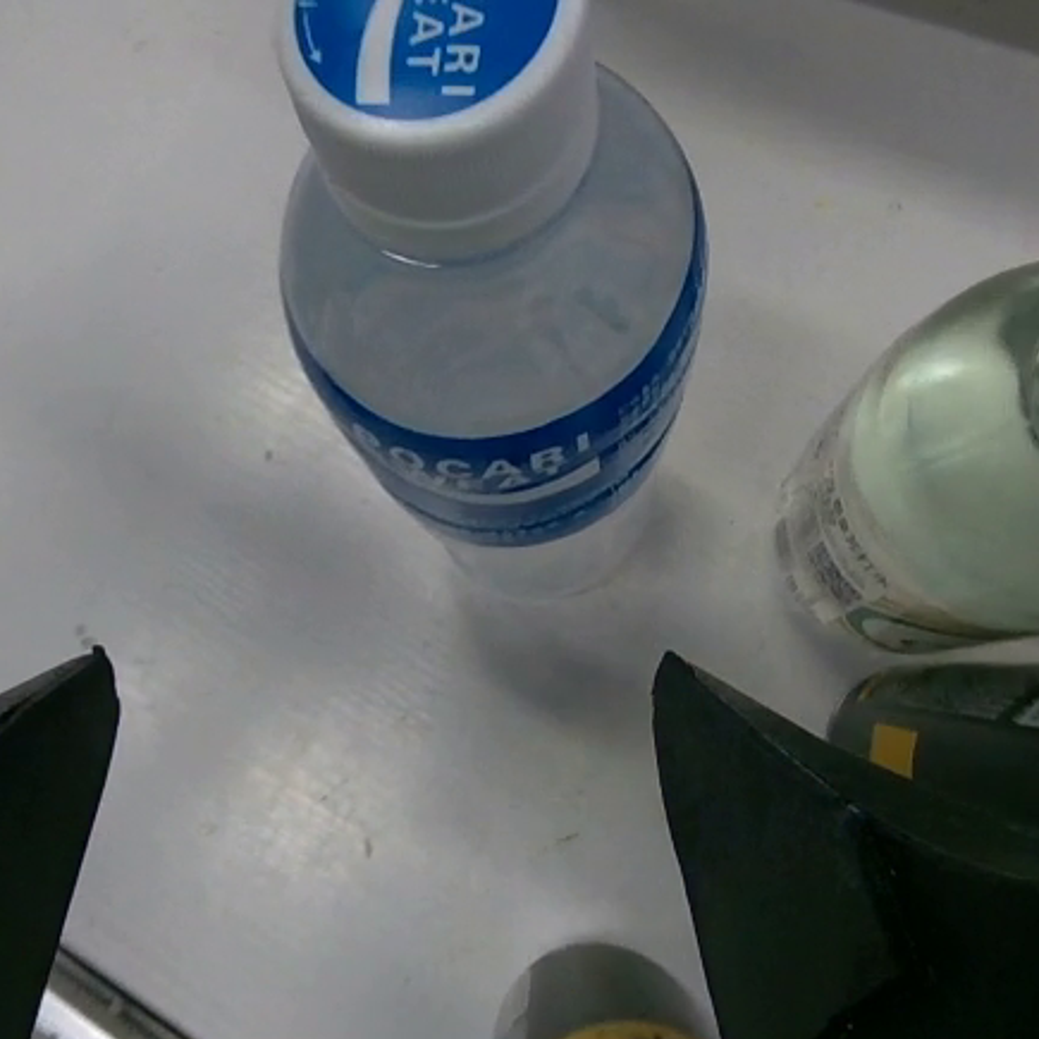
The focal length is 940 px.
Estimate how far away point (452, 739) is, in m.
0.277
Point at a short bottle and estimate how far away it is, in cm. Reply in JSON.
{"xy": [498, 244], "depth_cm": 9.7}
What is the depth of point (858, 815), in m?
0.084
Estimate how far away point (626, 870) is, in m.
0.263
